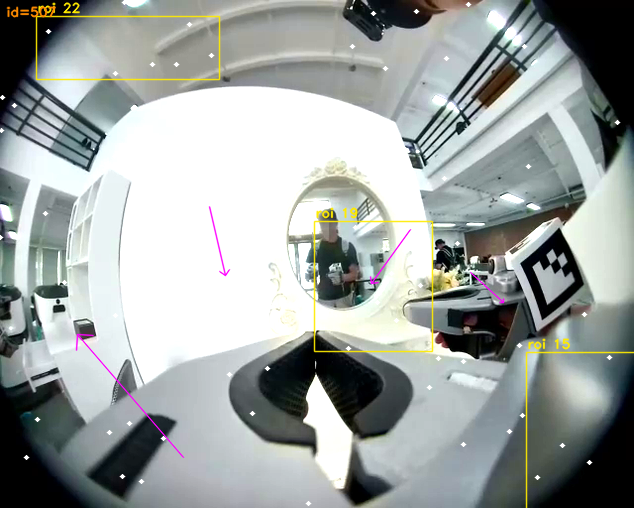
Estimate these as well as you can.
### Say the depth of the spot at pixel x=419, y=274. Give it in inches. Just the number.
24.6

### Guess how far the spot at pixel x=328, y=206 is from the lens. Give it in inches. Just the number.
24.6

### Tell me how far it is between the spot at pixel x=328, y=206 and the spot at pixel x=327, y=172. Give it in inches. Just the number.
5.9

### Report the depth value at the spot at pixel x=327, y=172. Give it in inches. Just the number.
22.9

